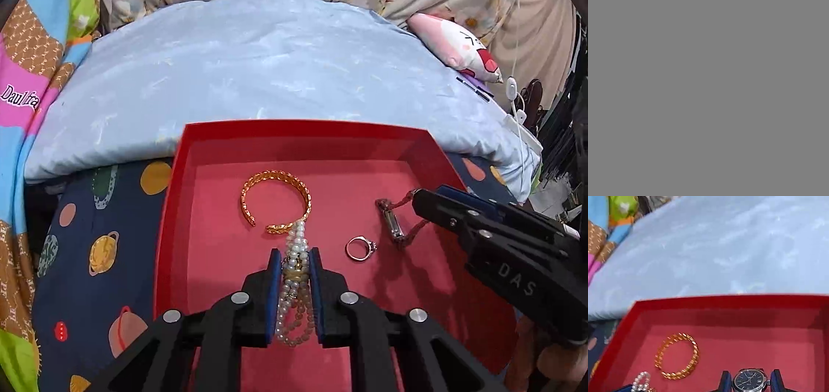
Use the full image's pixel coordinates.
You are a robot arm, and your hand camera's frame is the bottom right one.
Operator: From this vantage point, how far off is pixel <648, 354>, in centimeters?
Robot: It's 24 cm away.
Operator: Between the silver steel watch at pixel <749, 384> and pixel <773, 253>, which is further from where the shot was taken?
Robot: The more distant is pixel <773, 253>.
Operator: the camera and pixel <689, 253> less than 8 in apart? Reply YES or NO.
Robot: NO
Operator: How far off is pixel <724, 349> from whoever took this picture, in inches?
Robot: I'd say 8 in.
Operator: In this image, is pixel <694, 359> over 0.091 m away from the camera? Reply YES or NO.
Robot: YES
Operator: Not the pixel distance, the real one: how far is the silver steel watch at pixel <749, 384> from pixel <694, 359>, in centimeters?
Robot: I get 11 cm.
